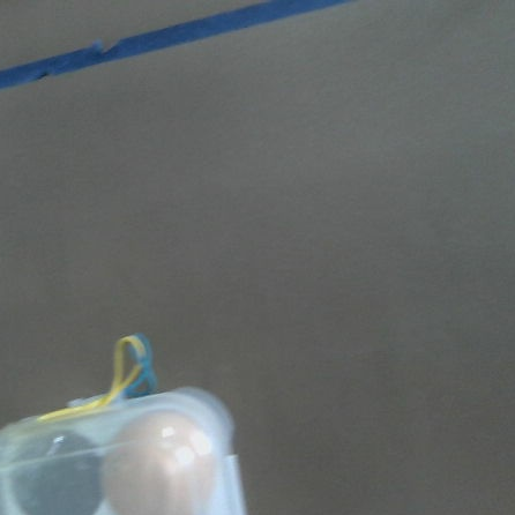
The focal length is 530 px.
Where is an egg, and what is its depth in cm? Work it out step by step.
Pixel: (159, 462)
Endpoints: (117, 437), (201, 506)
Size in the image = sqrt((201 - 117)**2 + (506 - 437)**2) = 109 px
True size ~ 4.0 cm
Depth = focal length * true size / size in the image = 530 * 4.0 / 109 = 19.4 cm
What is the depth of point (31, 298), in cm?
26.8
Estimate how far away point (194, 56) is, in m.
0.26
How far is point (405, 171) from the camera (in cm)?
23.7
